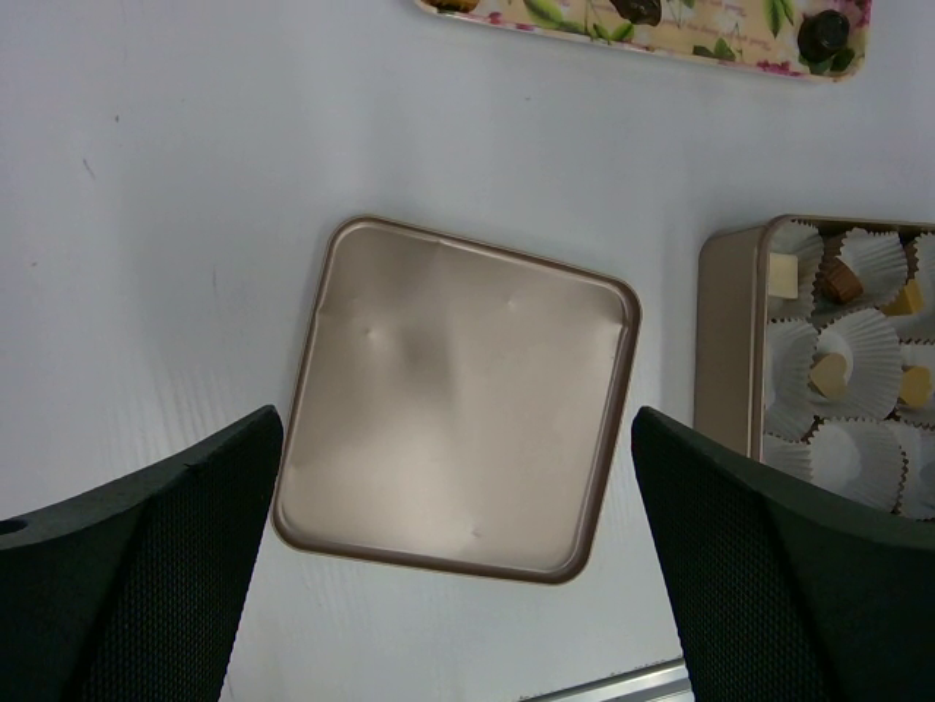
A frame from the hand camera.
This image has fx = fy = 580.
Suppose the image is cut in two down the middle and only the left piece is saved. Is the part of the tray at x=722, y=32 in the saved piece?

no

Of left or right, which half of the picture lacks the part of the tray at x=722, y=32?

left

